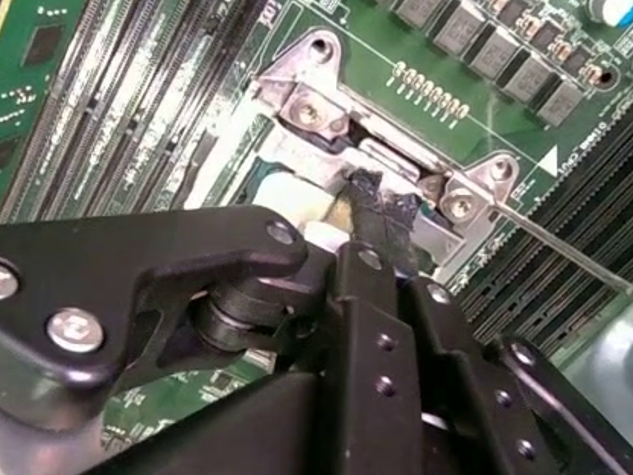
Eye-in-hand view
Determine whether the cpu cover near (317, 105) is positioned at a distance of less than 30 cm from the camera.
Yes.
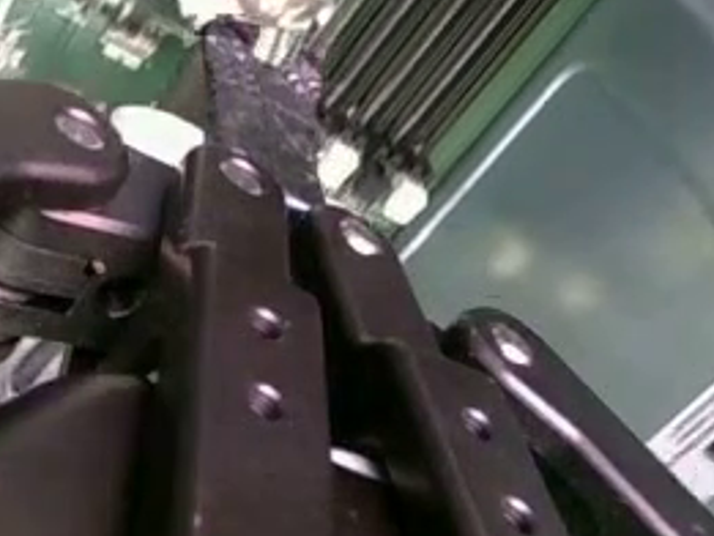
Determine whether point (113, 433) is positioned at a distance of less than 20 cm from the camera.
Yes.
